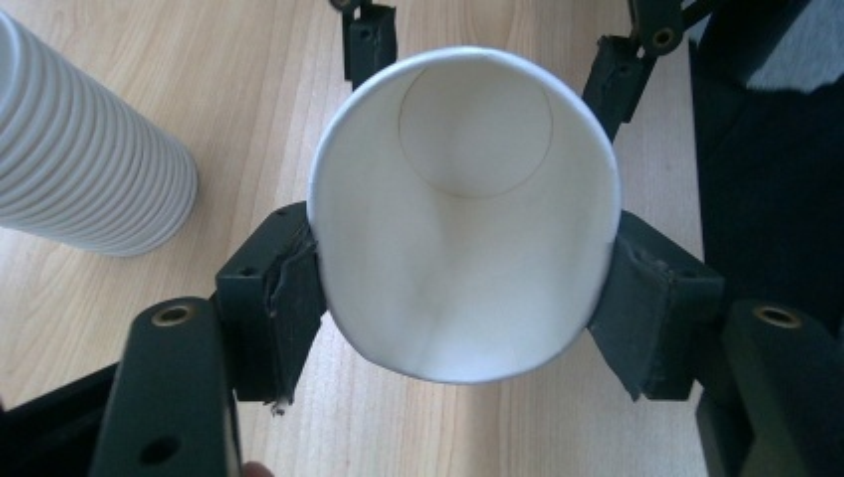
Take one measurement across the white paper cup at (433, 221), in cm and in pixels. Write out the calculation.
Physical size ≈ 6.3 cm
Endpoints: (319, 246), (617, 182)
Size in the image = √((617 - 319)² + (246 - 182)²) = 305 px
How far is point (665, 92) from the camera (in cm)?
22.1
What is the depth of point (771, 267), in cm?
23.2
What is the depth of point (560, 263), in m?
0.10
